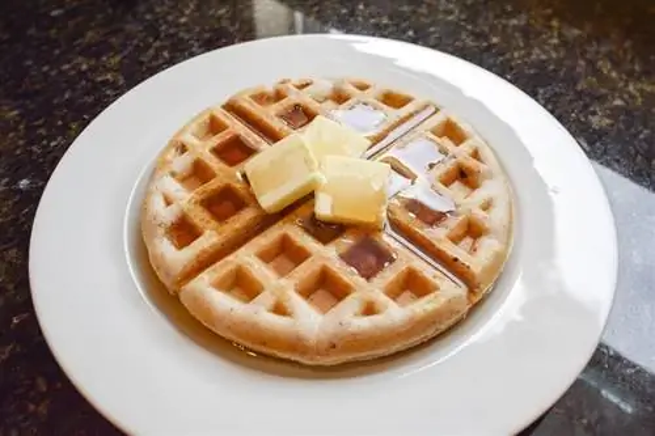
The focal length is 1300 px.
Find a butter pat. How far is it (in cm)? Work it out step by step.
Position in the image: (283, 173)
Edges: (257, 198), (308, 149)
Apparent span = √((308 − 257)² + (198 − 149)²) = 71 px
Real span ≈ 3.3 cm
Depth = focal length × real span ÷ apparent span = 1300 × 3.3 ÷ 71 = 60.4 cm
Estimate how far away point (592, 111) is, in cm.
75.1
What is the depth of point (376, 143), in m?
0.662
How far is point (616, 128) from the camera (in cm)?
73.7
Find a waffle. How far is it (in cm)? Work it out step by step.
Position in the image: (325, 259)
Edges: (142, 225), (511, 228)
Apparent span = √((511 − 142)² + (228 − 225)²) = 369 px
Real span ≈ 17.3 cm
Depth = focal length × real span ÷ apparent span = 1300 × 17.3 ÷ 369 = 60.9 cm
